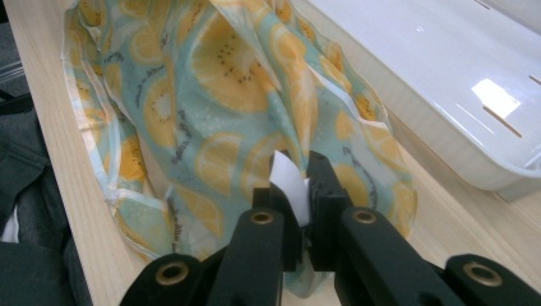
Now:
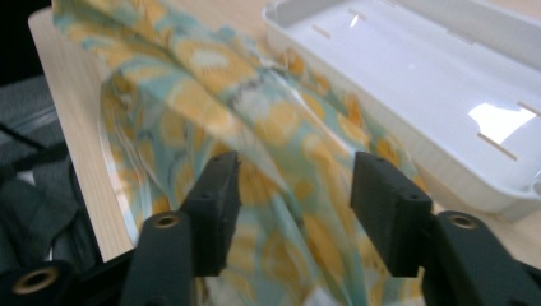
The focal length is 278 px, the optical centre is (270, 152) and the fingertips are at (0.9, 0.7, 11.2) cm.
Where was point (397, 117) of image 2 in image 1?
[400, 81]
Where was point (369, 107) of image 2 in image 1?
[356, 64]
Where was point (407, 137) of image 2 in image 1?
[409, 103]
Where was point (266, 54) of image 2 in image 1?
out of view
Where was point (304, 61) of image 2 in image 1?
[291, 7]
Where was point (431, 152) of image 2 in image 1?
[434, 122]
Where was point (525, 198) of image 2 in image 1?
[530, 176]
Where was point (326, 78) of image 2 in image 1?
[311, 25]
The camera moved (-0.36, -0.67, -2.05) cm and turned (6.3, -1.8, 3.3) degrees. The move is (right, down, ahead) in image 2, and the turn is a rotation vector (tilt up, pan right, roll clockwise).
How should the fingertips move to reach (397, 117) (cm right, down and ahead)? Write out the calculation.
Same point in image 1: (400, 81)
Lens distortion: small
With the camera's turn undone = (400, 81) rotated by (-6.3, 1.8, -3.3) degrees = (404, 104)
Parallax in y = 104 - 117 = -13 px
Pixels from centre = 104 - 152 = -48 px
Depth = (focal length * move down - pixels from centre * move ahead) / parallax = (278 * (-0.67) - (-48) * (-2.05)) / (-13) = (-186.26 - 98.4) / (-13) = -284.66 / (-13) = 21.9 cm
Right of the camera = (x - centre x) * depth / focal length = (397 - 270) * 21.9 / 278 = 10.0 cm
Down from the camera = (y - centre y) * depth / focal length = (117 - 152) * 21.9 / 278 = -2.8 cm
From the fingertips = (right, down, depth) - fingertips = (10.0, -2.8, 21.9) - (0.9, 0.7, 11.2) = (9.1, -3.5, 10.7) cm
Between the fingers? no
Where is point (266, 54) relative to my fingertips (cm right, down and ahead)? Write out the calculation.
Same point in image 1: out of view, so can't triangulate
Depth by eye: about 33.4 cm
Right of the camera = (x - centre x) * depth / focal length = (266 - 270) * 33.4 / 278 = -0.5 cm
Down from the camera = (y - centre y) * depth / focal length = (54 - 152) * 33.4 / 278 = -11.8 cm
From the fingertips = (right, down, depth) - fingertips = (-0.5, -11.8, 33.4) - (0.9, 0.7, 11.2) = (-1.4, -12.5, 22.2) cm
Between the fingers? no
